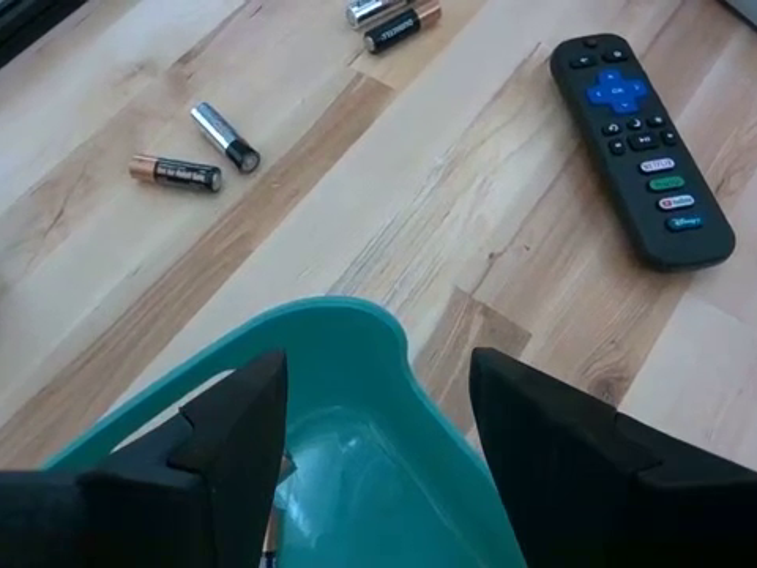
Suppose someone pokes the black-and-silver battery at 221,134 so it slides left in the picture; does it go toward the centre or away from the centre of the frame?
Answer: away from the centre
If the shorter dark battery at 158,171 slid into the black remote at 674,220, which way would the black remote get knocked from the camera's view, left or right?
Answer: right
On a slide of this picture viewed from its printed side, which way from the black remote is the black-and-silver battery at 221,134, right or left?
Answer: left
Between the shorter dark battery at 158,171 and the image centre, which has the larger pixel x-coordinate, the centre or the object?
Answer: the centre
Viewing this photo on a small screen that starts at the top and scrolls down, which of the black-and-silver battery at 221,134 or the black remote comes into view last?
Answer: the black remote
